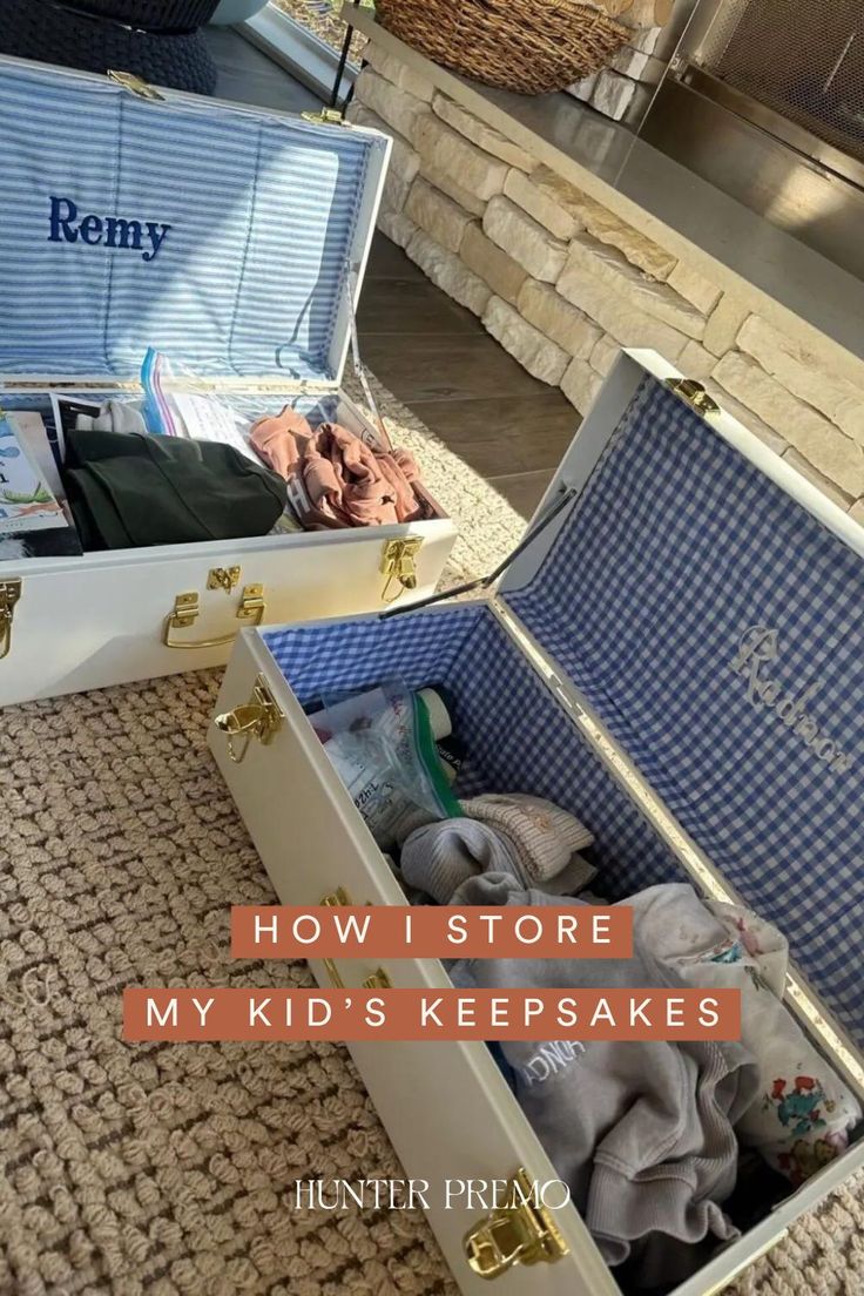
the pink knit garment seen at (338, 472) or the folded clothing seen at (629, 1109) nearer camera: folded clothing
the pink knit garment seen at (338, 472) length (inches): 7
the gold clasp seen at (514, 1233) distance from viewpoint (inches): 30
